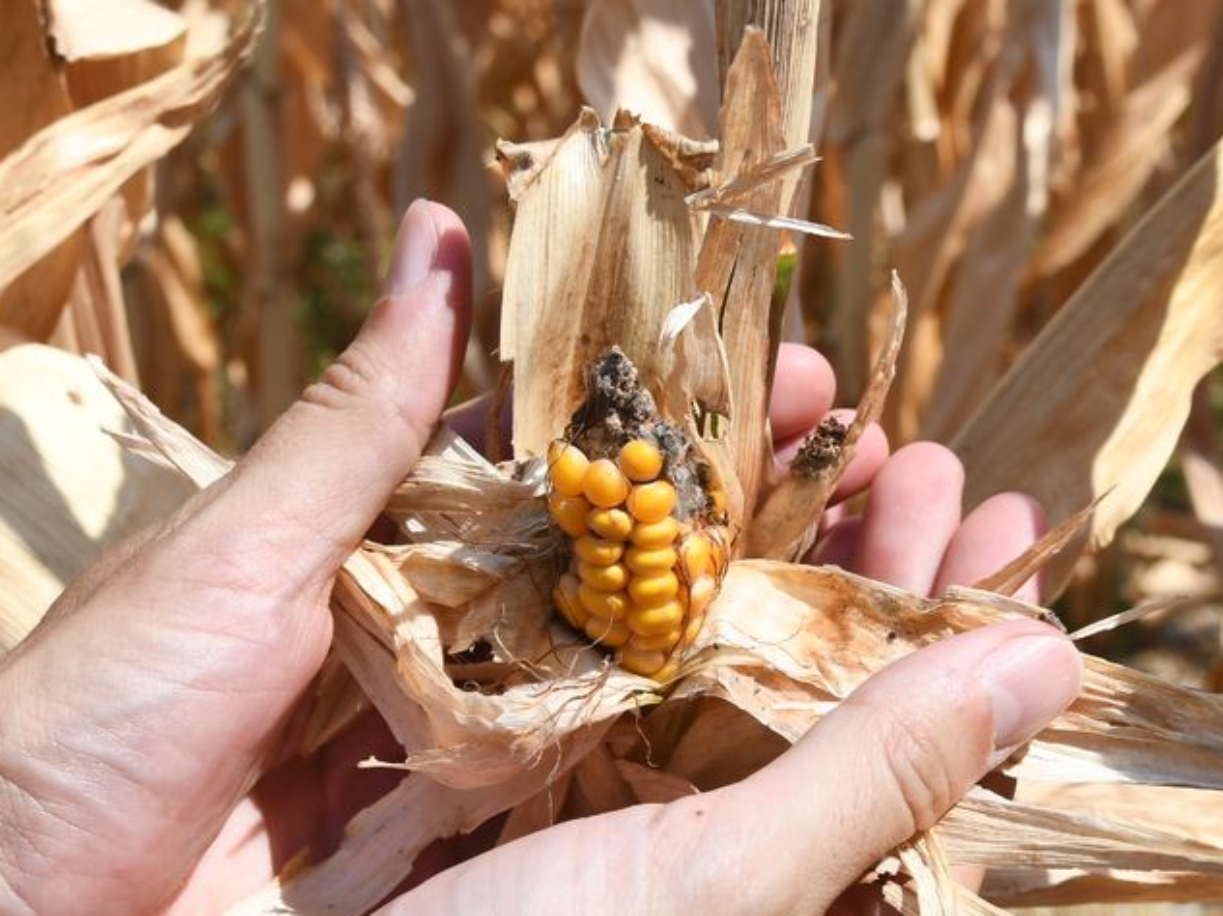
(1) Measure the corn cob @ (x=634, y=524) to the spot at pixel (x=111, y=882), straight line. In cm, please.
Solution: 13.1 cm
(2) Camera distance of the corn cob @ (x=634, y=524)? In cm, please.
Solution: 40.8 cm
(3) I need the actual distance from the spot at pixel (x=1104, y=750) to the spot at pixel (x=192, y=787), not the on-screen one. In cm, please.
Solution: 17.3 cm
(4) I want to know how far the spot at pixel (x=599, y=580) is from the camera. In cm, please.
Solution: 41.5 cm
(5) Give me the range from the camera to the spot at pixel (x=111, y=882). In cm, please.
Solution: 46.0 cm
